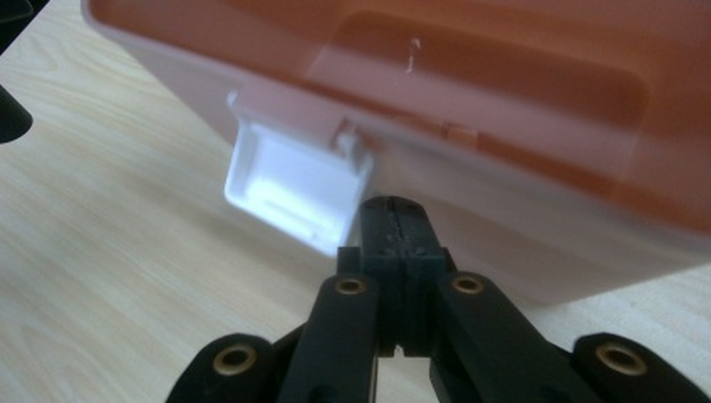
Query: How far back from the lens is the box near (502, 99)?
[1] 13.1 centimetres
[2] 21.5 centimetres
[3] 4.9 centimetres
[4] 8.0 centimetres
Result: 2
Query: How far is the spot at (59, 294) from where the picture was taken?
[1] 24.1 centimetres
[2] 49.1 centimetres
Result: 1
Query: The spot at (542, 153) — depth?
[1] 12.0 centimetres
[2] 20.0 centimetres
[3] 7.2 centimetres
Result: 2
Query: I want to know how far the spot at (415, 375) is from the camera.
[1] 18.1 centimetres
[2] 32.7 centimetres
Result: 1
